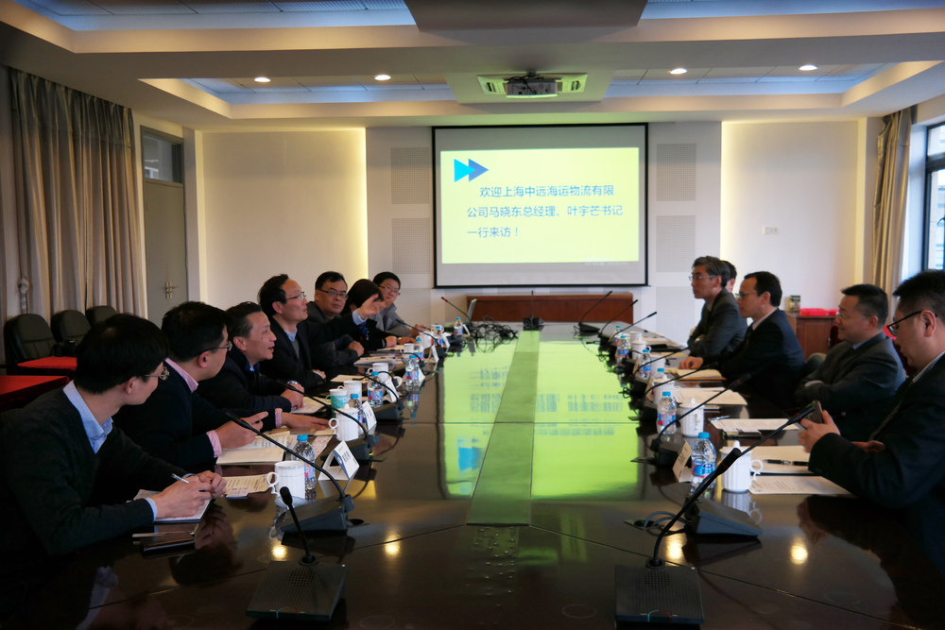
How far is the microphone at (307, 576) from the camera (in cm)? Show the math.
Edges: (287, 487), (250, 616)
Real size across the view ≈ 23.9 cm
Apparent size = √((287 - 250)² + (616 - 487)²) = 134 px
Focal length ≈ 950 px
Depth = focal length · real size / apparent size = 950 · 23.9 / 134 = 169.4 cm
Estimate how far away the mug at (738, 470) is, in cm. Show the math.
Edges: (737, 441), (737, 492)
Real size across the view ≈ 13.9 cm
Apparent size = 492 - 441 = 51 px
Depth = focal length · real size / apparent size = 950 · 13.9 / 51 = 258.9 cm
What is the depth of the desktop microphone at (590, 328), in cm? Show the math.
Edges: (610, 291), (595, 334)
Real size across the view ≈ 38.1 cm
Apparent size = √((610 - 595)² + (334 - 291)²) = 46 px
Depth = focal length · real size / apparent size = 950 · 38.1 / 46 = 786.8 cm
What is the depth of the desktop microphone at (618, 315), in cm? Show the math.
Edges: (598, 334), (637, 299)
Real size across the view ≈ 36.0 cm
Apparent size = √((637 - 598)² + (334 - 299)²) = 52 px
Depth = focal length · real size / apparent size = 950 · 36.0 / 52 = 657.7 cm
